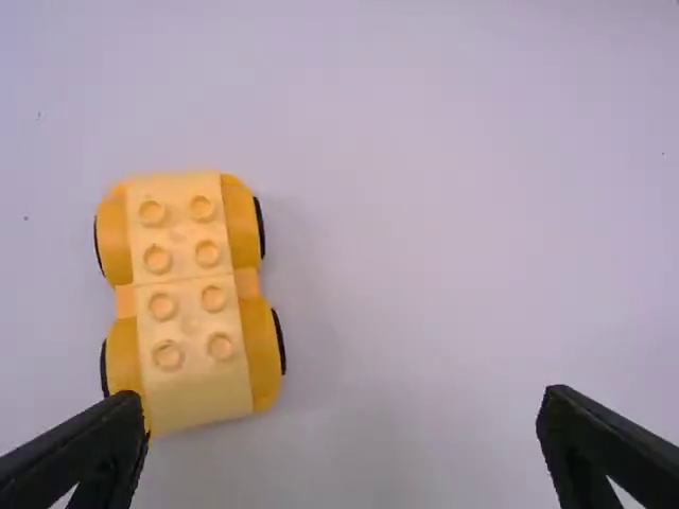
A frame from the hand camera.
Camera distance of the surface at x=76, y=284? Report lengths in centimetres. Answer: It's about 16 centimetres away.
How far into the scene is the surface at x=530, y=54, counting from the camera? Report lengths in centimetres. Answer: Roughly 27 centimetres.
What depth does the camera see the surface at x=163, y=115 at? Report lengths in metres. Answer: It's roughly 0.19 metres from the lens.
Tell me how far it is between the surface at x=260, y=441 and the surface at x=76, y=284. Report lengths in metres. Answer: 0.10 metres or so.
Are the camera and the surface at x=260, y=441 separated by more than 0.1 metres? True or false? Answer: true
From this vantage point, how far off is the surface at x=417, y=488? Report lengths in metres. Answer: About 0.17 metres.
